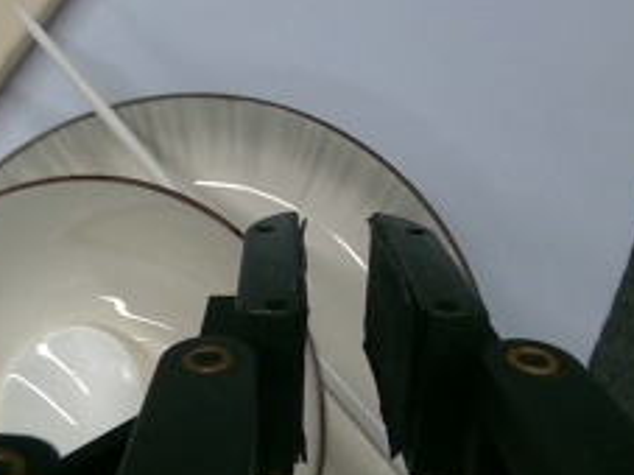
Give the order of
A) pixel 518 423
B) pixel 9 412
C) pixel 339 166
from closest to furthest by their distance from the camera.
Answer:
pixel 518 423 < pixel 9 412 < pixel 339 166

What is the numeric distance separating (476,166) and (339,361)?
92 mm

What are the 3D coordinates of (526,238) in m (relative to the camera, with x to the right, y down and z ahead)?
(0.076, 0.001, 0.227)

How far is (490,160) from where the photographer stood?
0.24 metres

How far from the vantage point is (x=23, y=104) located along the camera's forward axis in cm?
23.2

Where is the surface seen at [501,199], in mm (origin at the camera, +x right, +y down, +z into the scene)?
(68, -14, 231)

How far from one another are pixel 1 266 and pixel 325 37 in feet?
0.51

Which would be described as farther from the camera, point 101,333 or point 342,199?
point 342,199

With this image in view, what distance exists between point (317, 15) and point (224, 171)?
8.6cm

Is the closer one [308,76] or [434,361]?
[434,361]

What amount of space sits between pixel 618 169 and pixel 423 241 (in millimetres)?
174

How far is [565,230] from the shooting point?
22.9cm

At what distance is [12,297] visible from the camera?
166 mm

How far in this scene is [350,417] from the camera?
197mm

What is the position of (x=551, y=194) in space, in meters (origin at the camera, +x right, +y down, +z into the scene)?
(0.088, -0.016, 0.233)

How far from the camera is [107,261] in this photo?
17.0 centimetres

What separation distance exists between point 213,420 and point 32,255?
0.12 metres

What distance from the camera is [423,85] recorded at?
0.24 metres

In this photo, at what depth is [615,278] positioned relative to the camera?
0.22m

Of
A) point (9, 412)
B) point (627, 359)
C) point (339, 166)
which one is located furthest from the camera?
point (627, 359)

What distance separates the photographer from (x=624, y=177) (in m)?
0.24

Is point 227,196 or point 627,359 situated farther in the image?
point 627,359

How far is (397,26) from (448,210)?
0.268ft
